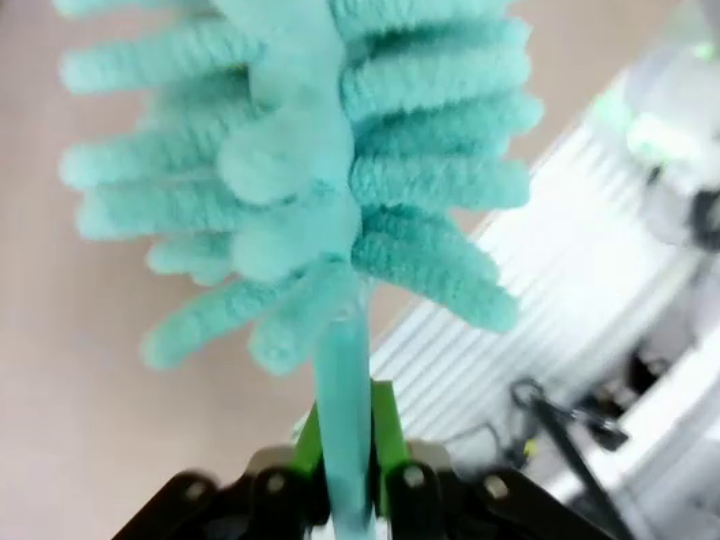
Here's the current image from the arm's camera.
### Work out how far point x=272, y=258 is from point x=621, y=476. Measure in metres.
around 0.941 metres

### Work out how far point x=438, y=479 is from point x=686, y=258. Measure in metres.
around 0.768 metres

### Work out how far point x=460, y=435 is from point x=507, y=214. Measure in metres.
around 0.380 metres

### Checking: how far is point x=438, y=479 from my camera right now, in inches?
around 4.1 inches

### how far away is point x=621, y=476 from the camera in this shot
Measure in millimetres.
around 774 millimetres

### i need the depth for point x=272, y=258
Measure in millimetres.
around 75 millimetres

